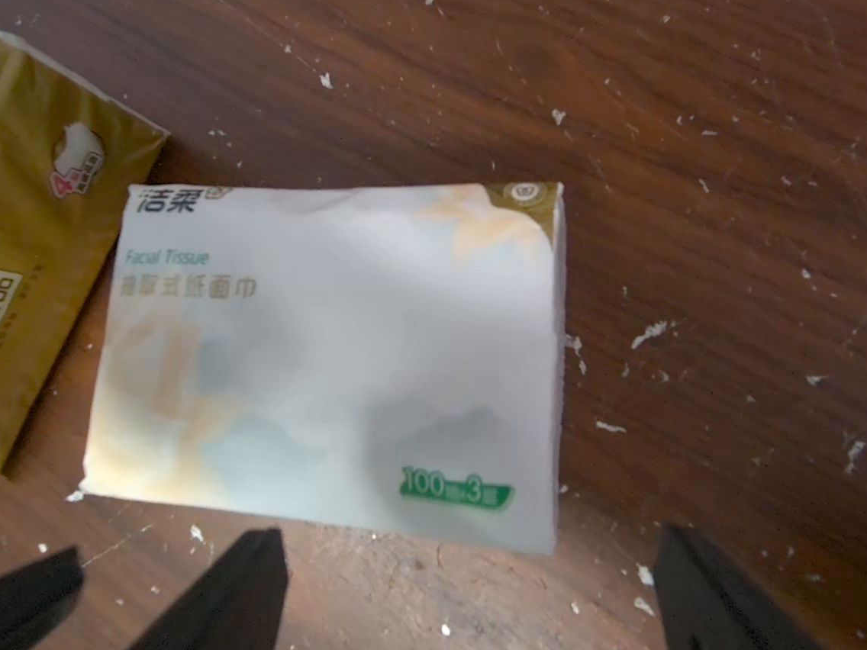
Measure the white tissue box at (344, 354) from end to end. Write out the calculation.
Actual size ~ 13.1 cm
Edge pixels: (104, 337), (563, 370)
Apparent size = sqrt((563 - 104)**2 + (370 - 337)**2) = 460 px
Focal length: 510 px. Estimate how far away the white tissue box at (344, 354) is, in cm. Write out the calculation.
Depth = focal length * actual size / apparent size = 510 * 13.1 / 460 = 14.5 cm
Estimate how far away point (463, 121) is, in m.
0.208
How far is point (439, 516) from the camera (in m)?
0.129
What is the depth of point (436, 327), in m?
0.135
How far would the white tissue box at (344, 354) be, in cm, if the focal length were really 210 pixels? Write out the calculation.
Depth = focal length * actual size / apparent size = 210 * 13.1 / 460 = 6.0 cm
